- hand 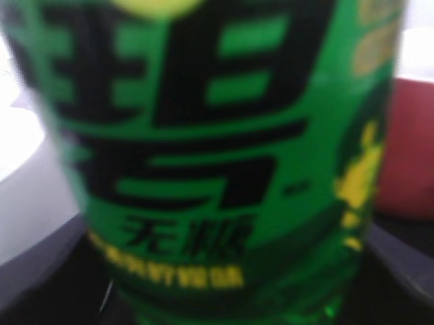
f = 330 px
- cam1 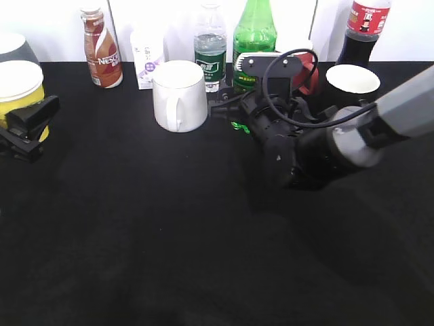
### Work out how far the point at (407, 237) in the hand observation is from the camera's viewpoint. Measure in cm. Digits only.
19.7

